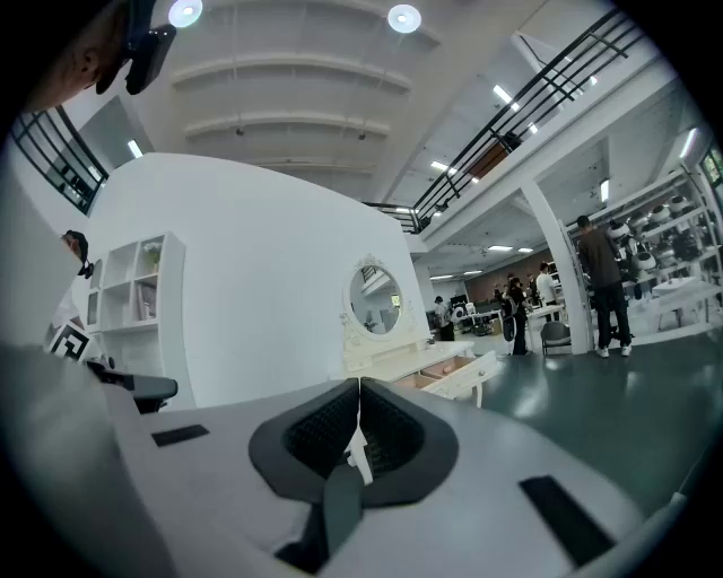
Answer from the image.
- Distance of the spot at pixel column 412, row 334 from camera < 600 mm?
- Nope
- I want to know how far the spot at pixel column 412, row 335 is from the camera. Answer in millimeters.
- Its depth is about 1406 mm.
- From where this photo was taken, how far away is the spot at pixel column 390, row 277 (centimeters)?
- It's roughly 150.6 cm from the lens.
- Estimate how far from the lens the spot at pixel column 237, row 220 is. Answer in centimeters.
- About 115.6 cm from the camera.
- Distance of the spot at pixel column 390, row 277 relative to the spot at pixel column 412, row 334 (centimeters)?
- I'd say 54.2 cm.
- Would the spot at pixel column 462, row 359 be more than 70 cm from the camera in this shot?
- Yep
